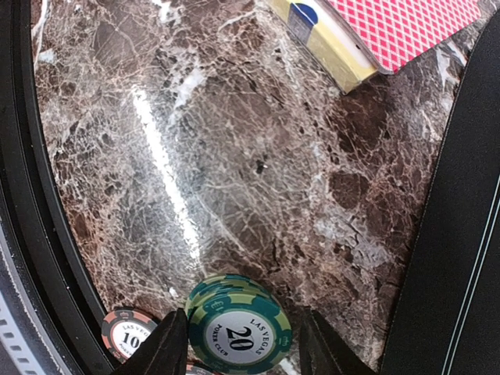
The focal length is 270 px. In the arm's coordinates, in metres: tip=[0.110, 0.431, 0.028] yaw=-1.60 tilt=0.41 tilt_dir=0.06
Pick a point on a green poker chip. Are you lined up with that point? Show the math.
Green poker chip: at (240, 330)
Where the gripper would land: (243, 323)
Error right in the image ~ -0.001 m
Error up in the image ~ 0.001 m
Image right, in the arm's axes = (cos(yaw), sin(yaw)) = (cos(-1.60), sin(-1.60)) = (-0.029, -1.000)
Image up, in the arm's axes = (-sin(yaw), cos(yaw)) = (1.000, -0.029)
Move = error right * image right + error up * image up = -0.001 * (-0.029, -1.000) + 0.001 * (1.000, -0.029) = (0.001, 0.001) m
New position = tip + move = (0.110, 0.431) + (0.001, 0.001) = (0.111, 0.432) m
Length of the move = sqrt(0.001**2 + 0.001**2) = 0.001 m
Lined up (within 0.02 m)? 0.001 < 0.02, so yes
